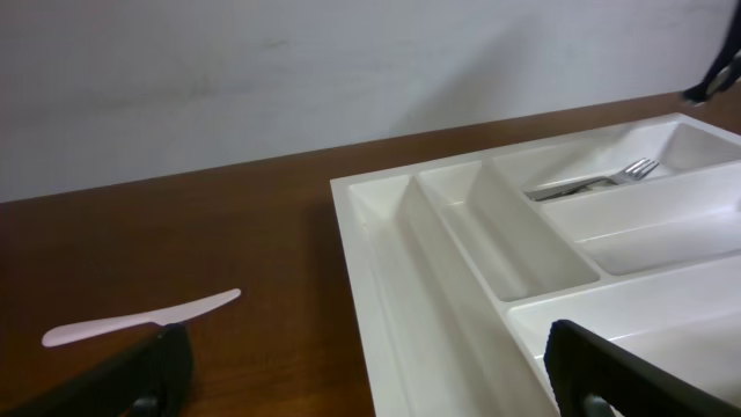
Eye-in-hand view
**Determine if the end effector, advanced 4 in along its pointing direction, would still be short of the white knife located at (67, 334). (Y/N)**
Y.

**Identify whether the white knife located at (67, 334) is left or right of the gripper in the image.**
Left, judging by the image.

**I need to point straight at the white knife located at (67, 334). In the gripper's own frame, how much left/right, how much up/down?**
The gripper should go 10.8 in left and 7.0 in down.

